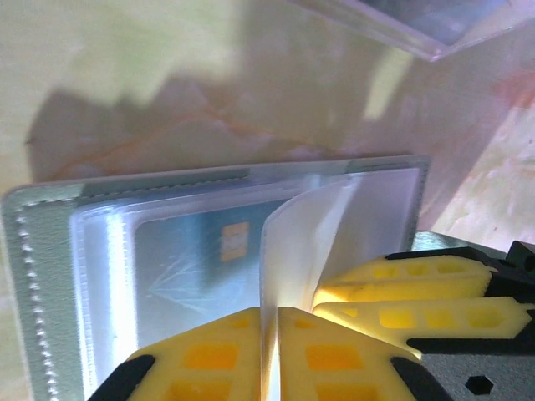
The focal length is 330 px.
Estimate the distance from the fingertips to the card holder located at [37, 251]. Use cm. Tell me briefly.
It measures 6.0 cm.

